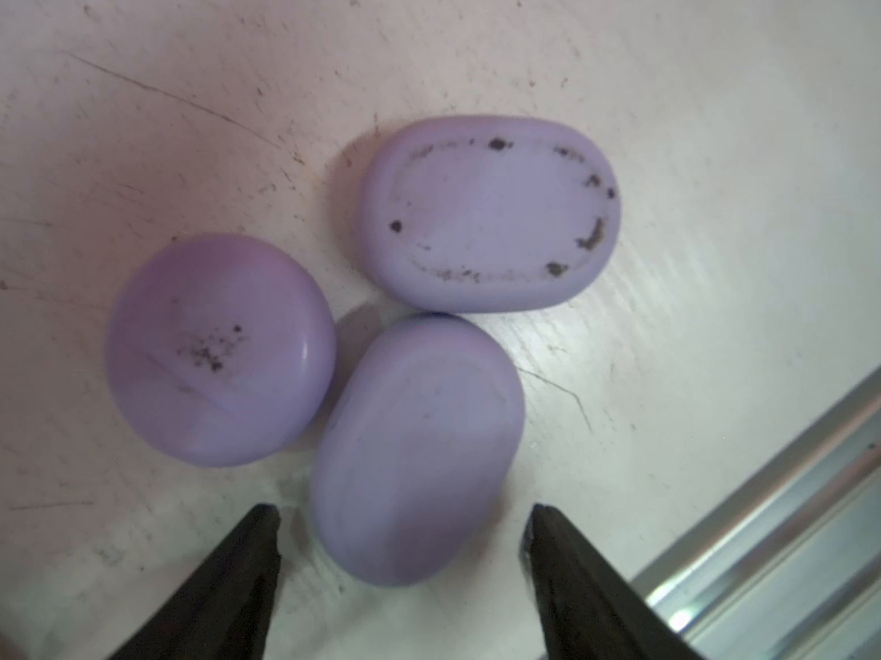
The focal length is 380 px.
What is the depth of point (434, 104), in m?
0.100
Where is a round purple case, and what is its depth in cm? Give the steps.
Position in the image: (489, 199)
Opposite edges: (359, 214), (620, 214)
Span in the image = 620 - 359 = 261 px
Real span: about 5.3 cm
Distance = focal length * real span / span in the image = 380 * 5.3 / 261 = 7.7 cm
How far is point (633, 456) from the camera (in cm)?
11.2
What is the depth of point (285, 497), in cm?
10.3
